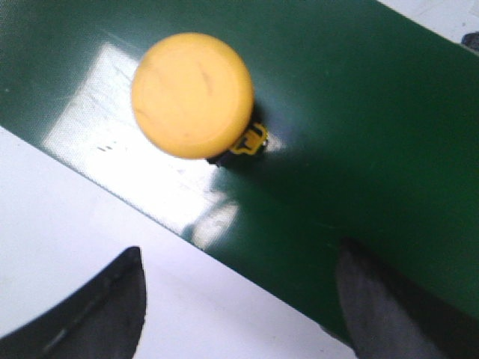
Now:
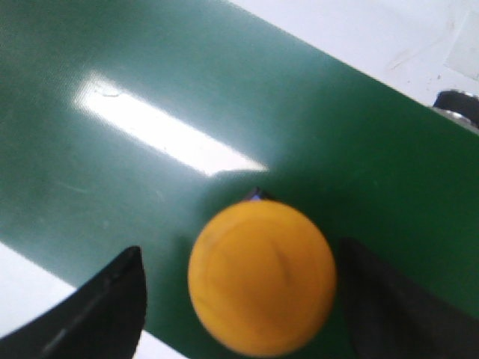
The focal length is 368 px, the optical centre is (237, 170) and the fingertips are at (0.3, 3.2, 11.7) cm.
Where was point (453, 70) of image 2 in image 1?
[477, 17]
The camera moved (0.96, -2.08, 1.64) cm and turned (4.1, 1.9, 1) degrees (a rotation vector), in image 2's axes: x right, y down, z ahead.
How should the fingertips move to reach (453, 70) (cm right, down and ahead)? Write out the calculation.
In image 1: (477, 17)
Lens distortion: small
With the camera's turn undone = (477, 17) rotated by (-4.1, -1.9, -1) degrees = (452, 46)
Disparity in y = 46 - 70 = -24 px
Pixels from centre = 46 - 170 = -124 px
Depth = (focal length * move down - pixels from centre * move ahead) / disparity = (368 * (-2.08) - (-124) * 1.64) / (-24) = (-765.44 - (-203.36)) / (-24) = -562.08 / (-24) = 23.4 cm
Right of the camera = (x - centre x) * depth / focal length = (453 - 237) * 23.4 / 368 = 13.7 cm
Down from the camera = (y - centre y) * depth / focal length = (70 - 170) * 23.4 / 368 = -6.4 cm
From the fingertips = (right, down, depth) - fingertips = (13.7, -6.4, 23.4) - (0.3, 3.2, 11.7) = (13.4, -9.6, 11.7) cm
Is that point where the fingertips would close? no
